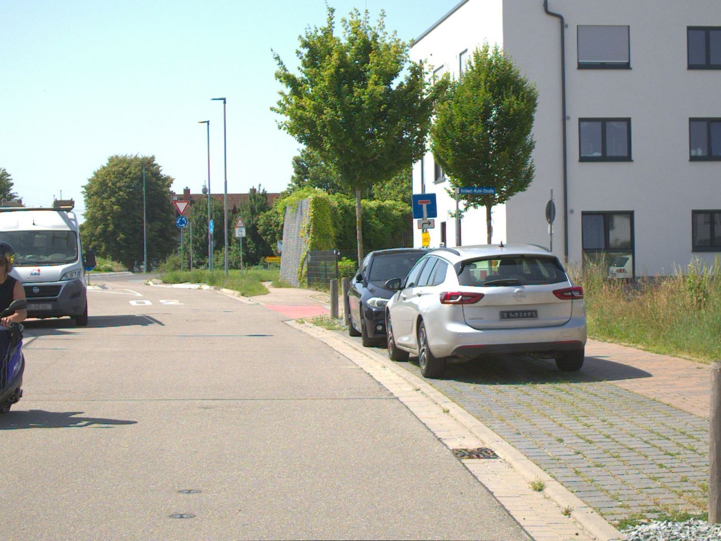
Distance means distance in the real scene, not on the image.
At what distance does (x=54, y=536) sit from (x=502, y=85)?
30336 mm

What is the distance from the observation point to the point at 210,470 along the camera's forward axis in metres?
10.8

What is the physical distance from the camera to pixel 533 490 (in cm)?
993

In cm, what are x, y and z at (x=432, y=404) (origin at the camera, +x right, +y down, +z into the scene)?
(71, 132, 1531)

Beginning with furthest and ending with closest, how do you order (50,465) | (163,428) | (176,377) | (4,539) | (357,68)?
(357,68) > (176,377) > (163,428) > (50,465) > (4,539)

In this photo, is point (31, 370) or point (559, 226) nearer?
point (31, 370)

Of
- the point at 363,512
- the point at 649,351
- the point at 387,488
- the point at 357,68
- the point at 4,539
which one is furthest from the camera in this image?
the point at 357,68

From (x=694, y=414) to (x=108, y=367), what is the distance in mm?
8987

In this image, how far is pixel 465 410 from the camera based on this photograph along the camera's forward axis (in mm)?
14396

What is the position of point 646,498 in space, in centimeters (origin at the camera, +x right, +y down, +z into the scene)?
(173, 137, 937)

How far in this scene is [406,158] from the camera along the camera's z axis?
30.6m

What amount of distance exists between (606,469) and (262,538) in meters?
3.11

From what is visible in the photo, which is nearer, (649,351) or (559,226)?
(649,351)

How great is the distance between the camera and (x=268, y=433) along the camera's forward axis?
13.0 m

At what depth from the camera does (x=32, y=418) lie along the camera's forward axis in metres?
13.9

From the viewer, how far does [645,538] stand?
26.8 feet

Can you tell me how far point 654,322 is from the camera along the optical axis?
76.5 ft

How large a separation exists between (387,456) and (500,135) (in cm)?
2600

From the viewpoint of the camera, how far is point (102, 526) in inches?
340

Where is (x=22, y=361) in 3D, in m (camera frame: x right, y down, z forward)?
(-3.05, 0.82, 13.97)

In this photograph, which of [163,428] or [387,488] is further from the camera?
[163,428]

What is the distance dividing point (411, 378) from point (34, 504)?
365 inches

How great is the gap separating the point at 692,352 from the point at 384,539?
39.6 ft
